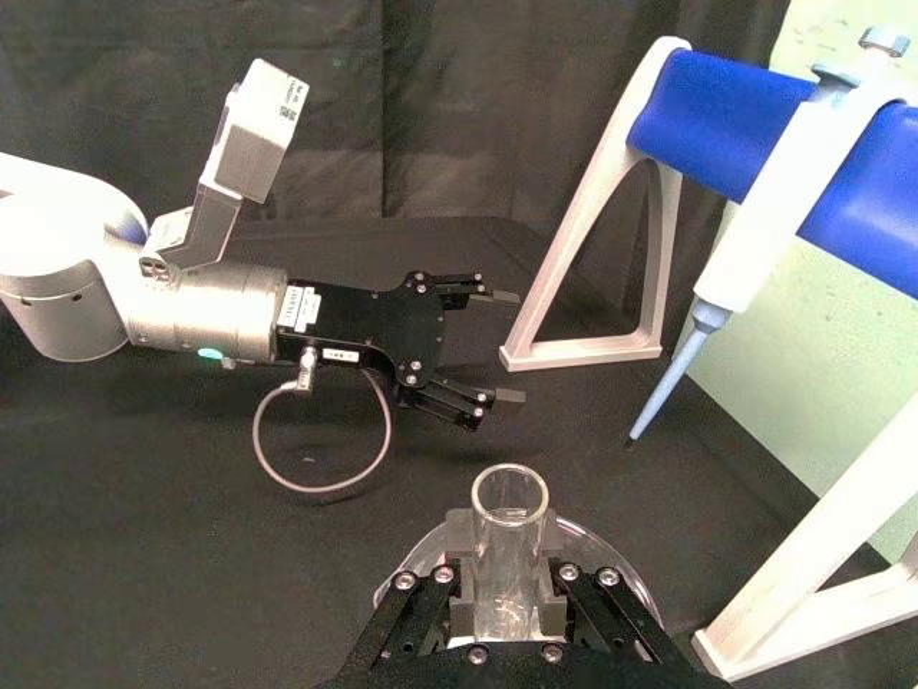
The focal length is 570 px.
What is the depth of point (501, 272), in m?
0.679
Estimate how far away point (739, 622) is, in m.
0.291
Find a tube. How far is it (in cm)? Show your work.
Location: (508, 491)
Endpoints: (474, 552), (538, 552)
Apparent size = 538 − 474 = 64 px
True size ≈ 1.6 cm
Distance from the camera = focal length × true size / apparent size = 570 × 1.6 / 64 = 14.2 cm
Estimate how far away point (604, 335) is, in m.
0.587
